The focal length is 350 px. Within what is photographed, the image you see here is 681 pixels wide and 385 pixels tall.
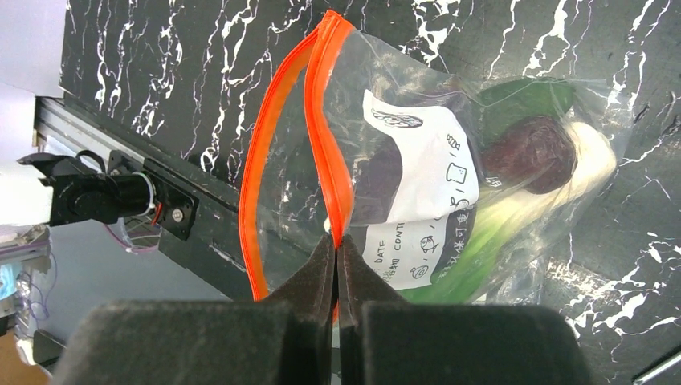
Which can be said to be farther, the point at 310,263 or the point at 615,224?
the point at 615,224

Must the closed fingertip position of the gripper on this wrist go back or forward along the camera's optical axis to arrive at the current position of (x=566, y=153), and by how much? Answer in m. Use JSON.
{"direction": "forward", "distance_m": 0.137}

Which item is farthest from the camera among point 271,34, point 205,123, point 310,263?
point 205,123

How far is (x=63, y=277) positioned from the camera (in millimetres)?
680

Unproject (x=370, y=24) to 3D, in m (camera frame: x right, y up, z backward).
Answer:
(0.030, 0.175, -0.352)

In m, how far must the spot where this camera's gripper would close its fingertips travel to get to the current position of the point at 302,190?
0.268

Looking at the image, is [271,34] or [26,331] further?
[26,331]

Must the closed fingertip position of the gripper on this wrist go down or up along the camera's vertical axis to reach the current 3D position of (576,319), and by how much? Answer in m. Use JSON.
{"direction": "down", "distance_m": 0.090}

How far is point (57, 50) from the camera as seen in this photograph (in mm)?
599

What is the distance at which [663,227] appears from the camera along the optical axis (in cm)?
27.0

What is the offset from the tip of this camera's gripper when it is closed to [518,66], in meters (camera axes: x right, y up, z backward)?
(0.156, 0.131, -0.151)

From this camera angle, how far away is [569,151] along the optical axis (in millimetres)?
286

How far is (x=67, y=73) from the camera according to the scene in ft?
1.942

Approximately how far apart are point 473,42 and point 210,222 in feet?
1.284

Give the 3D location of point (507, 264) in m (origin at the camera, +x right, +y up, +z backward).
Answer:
(0.150, -0.061, -0.312)

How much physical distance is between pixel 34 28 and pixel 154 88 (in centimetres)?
27.9

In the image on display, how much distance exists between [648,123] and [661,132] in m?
0.011

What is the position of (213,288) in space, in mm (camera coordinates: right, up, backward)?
(-184, -133, -498)

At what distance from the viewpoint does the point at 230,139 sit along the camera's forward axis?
1.482ft

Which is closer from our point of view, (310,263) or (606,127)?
(310,263)

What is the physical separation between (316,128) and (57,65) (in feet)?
2.321

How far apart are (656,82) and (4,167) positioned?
0.613m

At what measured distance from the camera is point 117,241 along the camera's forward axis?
58.7 cm

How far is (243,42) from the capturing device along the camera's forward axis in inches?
16.68

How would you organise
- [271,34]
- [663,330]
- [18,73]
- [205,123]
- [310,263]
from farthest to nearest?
[18,73]
[205,123]
[271,34]
[663,330]
[310,263]

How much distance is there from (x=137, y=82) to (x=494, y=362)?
0.609m

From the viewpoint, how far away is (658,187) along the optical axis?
269mm
